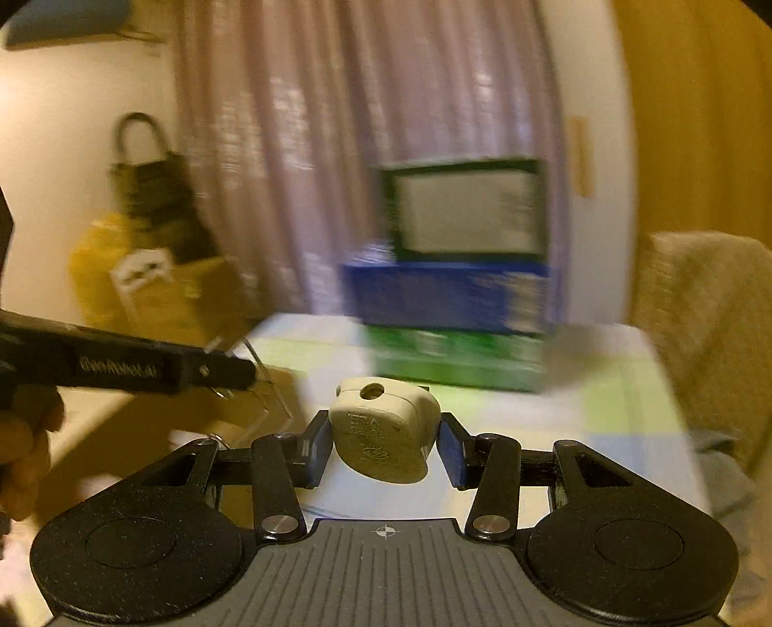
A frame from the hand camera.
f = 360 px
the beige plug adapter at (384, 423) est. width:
39 mm.
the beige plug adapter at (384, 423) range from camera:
122 mm.
